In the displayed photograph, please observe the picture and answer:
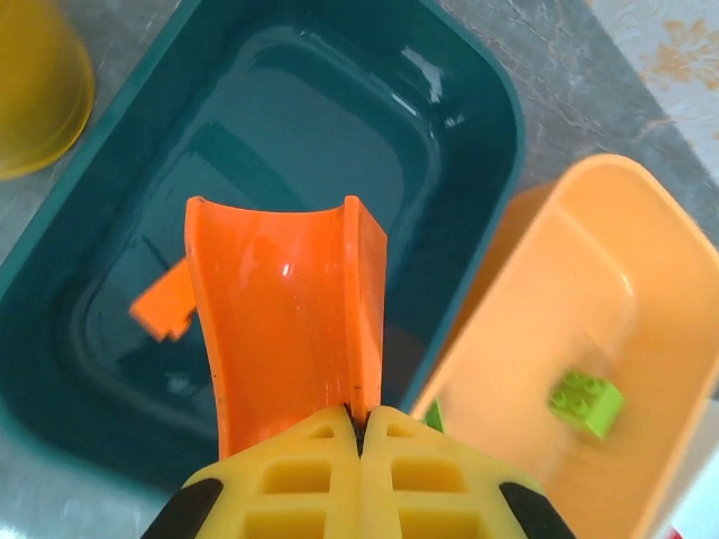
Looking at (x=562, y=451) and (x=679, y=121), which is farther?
(x=679, y=121)

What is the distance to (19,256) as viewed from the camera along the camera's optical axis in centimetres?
14.9

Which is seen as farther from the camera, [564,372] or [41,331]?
[564,372]

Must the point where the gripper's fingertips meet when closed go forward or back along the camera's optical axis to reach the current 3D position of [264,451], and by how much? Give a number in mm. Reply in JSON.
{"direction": "back", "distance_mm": 22}

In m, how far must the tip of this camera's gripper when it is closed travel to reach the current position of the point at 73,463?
0.121

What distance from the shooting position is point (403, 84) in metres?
0.252

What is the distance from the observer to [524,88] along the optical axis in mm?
300

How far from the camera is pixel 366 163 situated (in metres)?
0.259

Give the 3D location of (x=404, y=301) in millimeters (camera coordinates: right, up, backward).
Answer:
(28, -17, -240)

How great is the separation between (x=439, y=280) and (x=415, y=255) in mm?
38

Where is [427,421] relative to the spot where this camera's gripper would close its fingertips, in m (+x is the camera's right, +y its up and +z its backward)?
(0.040, -0.050, -0.153)

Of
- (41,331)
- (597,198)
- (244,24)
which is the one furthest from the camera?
(597,198)

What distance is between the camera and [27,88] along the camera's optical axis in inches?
6.15

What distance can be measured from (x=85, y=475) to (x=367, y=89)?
0.754ft

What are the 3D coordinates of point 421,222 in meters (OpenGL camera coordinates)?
(0.041, 0.029, -0.265)

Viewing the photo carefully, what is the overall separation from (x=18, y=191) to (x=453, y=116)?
0.732 ft

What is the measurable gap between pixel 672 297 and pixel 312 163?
9.98 inches

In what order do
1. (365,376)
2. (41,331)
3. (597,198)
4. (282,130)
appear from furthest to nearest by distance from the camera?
1. (597,198)
2. (282,130)
3. (41,331)
4. (365,376)

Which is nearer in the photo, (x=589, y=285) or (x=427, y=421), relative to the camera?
(x=427, y=421)

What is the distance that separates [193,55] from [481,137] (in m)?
0.149

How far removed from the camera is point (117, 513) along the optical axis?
0.218 metres

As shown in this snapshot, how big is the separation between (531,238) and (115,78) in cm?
22.3

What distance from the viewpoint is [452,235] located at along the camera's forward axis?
23.5cm

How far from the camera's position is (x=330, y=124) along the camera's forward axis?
0.827ft

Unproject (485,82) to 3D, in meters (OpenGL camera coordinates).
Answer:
(0.066, 0.094, -0.219)

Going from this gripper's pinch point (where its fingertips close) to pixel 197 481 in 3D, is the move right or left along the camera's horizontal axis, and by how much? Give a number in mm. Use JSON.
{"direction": "left", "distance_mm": 24}

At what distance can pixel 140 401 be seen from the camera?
217 mm
